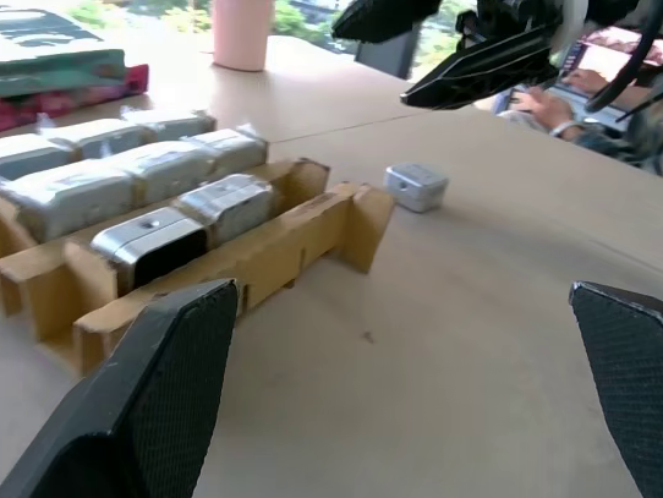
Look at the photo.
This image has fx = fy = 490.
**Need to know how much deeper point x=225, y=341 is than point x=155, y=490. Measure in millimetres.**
29 mm

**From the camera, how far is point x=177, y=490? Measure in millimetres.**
71 mm

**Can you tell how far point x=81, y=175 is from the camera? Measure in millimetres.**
214 mm

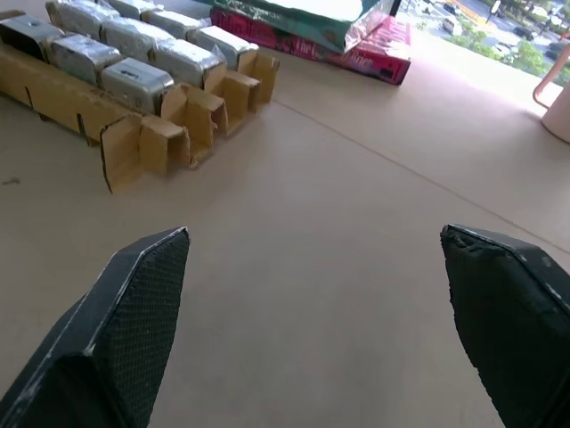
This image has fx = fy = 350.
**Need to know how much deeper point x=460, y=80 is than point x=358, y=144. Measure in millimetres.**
160 mm

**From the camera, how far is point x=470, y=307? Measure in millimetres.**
84 mm

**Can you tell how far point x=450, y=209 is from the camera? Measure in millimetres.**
263 mm

